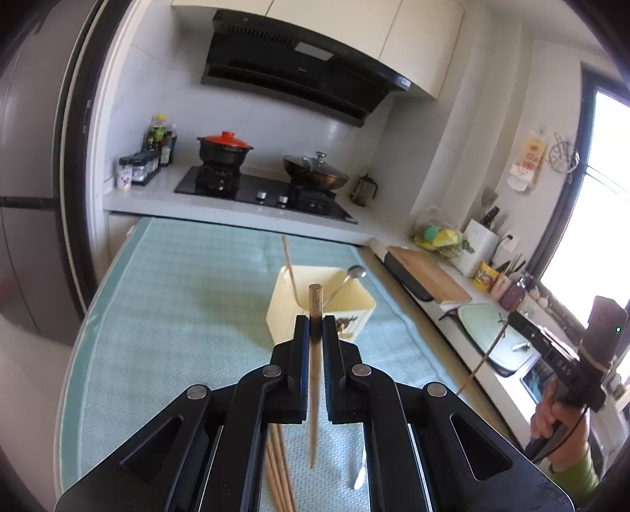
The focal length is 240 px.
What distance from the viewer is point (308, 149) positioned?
1.254 meters

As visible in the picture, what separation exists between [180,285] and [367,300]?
15.51 inches

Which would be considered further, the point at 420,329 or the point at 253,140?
the point at 253,140

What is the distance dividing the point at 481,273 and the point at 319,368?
1.105 meters

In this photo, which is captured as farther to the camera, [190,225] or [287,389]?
[190,225]

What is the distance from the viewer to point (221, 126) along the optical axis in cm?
103.8

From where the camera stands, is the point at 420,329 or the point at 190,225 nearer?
the point at 420,329

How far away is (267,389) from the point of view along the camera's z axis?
67 millimetres

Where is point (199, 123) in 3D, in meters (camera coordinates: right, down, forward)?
(-0.573, -0.689, 0.985)

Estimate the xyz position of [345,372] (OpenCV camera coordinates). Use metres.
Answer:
(0.011, 0.038, 0.075)

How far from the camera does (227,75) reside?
0.826 m

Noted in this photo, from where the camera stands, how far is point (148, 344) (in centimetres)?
32.6

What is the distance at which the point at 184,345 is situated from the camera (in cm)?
35.9

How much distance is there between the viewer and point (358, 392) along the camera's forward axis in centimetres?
6.7

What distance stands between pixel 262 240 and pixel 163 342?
47.0 centimetres

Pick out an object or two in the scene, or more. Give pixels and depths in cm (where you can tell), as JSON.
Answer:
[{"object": "teal mat", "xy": [176, 299], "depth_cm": 43.6}, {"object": "spoon", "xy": [346, 281], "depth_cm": 49.7}, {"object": "red-lidded pot", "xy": [225, 149], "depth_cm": 82.7}, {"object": "cream utensil holder", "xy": [356, 314], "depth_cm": 40.4}, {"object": "wok", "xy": [315, 173], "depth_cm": 93.6}, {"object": "wooden chopstick", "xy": [314, 377]}]

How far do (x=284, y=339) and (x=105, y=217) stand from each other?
721 millimetres

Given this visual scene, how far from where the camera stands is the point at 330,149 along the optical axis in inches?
50.72
